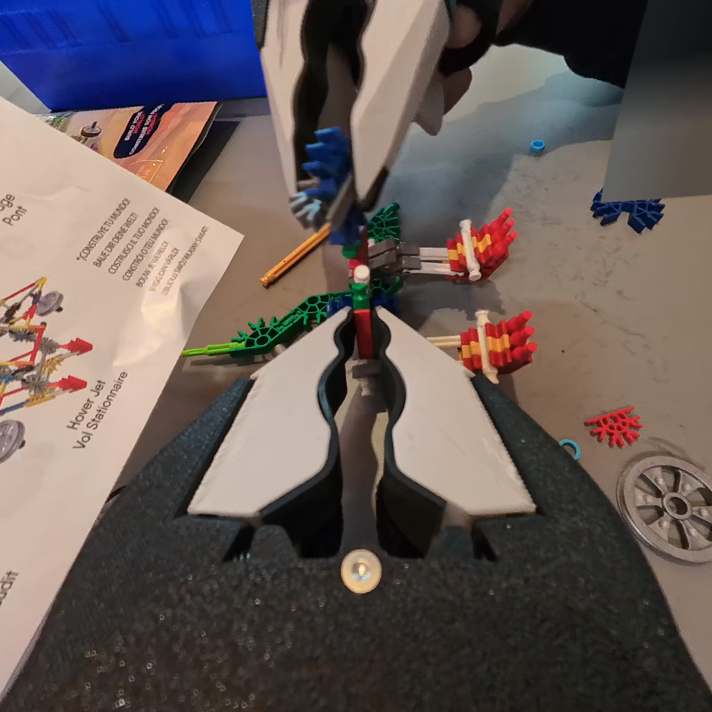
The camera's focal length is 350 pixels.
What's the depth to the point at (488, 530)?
around 2.4 inches
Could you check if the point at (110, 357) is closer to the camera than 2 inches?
nope
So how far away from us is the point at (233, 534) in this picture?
around 2.4 inches
